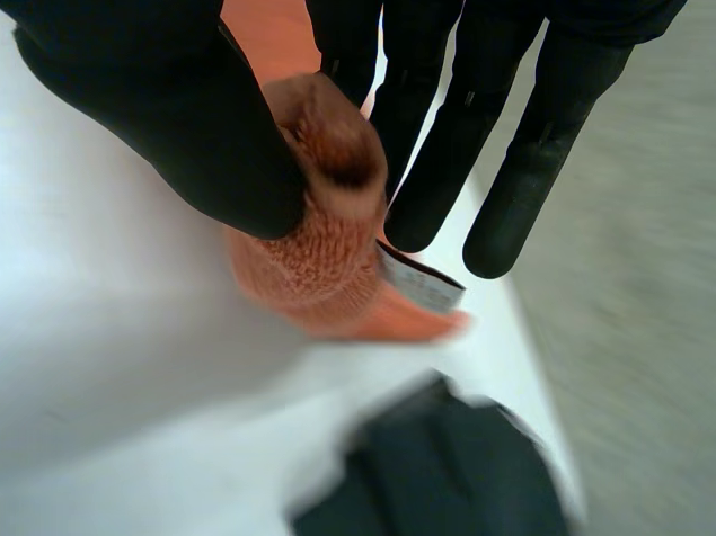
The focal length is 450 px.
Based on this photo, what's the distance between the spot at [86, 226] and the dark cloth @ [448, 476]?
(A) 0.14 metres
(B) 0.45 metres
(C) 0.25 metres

C

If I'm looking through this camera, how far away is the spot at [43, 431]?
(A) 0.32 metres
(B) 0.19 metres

B

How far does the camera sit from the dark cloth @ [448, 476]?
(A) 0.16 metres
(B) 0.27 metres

B

